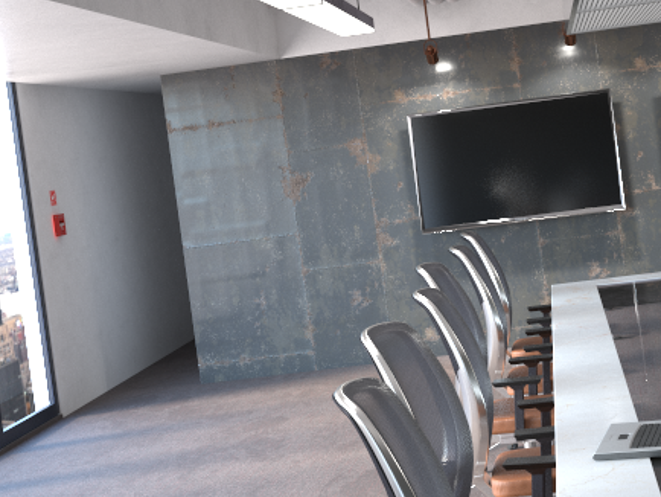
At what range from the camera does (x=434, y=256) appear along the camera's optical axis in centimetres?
1085

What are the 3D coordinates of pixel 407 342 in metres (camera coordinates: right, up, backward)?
(0.25, -0.30, -4.33)

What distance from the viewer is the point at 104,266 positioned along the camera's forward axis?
38.9 feet

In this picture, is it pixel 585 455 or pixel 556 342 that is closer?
pixel 585 455

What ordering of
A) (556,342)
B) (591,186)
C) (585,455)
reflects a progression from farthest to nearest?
(591,186) > (556,342) > (585,455)

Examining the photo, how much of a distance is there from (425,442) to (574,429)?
101 centimetres

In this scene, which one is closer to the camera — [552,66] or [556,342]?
[556,342]

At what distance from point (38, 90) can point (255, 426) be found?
11.3ft

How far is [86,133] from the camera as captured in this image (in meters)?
11.8

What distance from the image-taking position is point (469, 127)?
1058 centimetres

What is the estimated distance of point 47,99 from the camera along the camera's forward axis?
432 inches

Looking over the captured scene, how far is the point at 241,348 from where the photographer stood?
11.2 m

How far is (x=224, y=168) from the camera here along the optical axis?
36.3 feet

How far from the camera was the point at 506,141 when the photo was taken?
10.5 meters

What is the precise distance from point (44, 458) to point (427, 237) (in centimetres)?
348

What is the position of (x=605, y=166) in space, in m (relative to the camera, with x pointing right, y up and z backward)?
(2.15, 0.64, -10.44)

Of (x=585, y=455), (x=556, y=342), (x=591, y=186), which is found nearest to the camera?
(x=585, y=455)

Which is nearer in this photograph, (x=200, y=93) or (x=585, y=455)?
(x=585, y=455)

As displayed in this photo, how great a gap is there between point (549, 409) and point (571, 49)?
5.70 metres

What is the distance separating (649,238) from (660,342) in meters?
5.00

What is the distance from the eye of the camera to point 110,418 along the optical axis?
10229 millimetres

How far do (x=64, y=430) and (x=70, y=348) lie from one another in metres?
1.04

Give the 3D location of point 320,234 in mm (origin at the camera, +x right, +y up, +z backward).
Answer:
(-76, 120, -10976)
